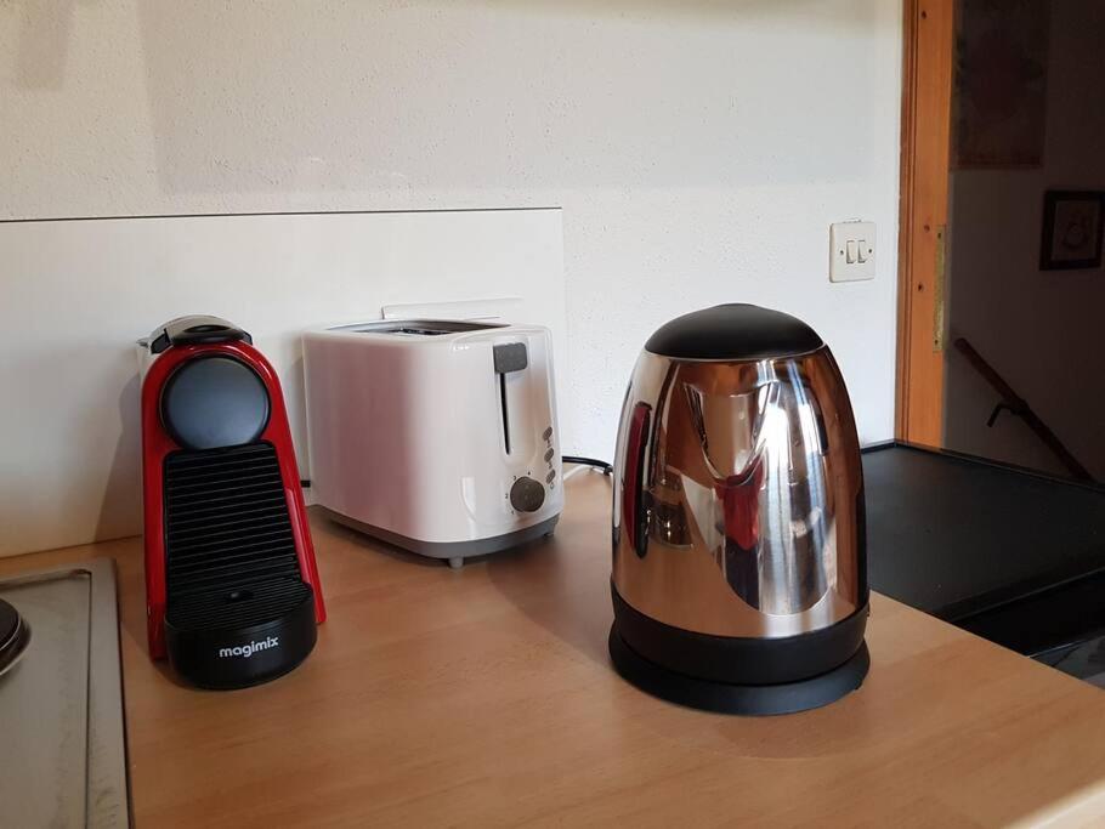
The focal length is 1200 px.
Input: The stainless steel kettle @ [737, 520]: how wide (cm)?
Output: 15.5 centimeters
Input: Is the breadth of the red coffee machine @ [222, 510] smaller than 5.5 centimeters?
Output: No
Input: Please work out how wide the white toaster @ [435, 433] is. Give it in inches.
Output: 7.8 inches
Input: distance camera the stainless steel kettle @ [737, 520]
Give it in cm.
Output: 73.9 centimeters
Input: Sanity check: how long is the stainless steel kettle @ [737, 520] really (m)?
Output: 0.254 meters
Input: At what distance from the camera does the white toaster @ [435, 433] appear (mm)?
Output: 966 millimeters
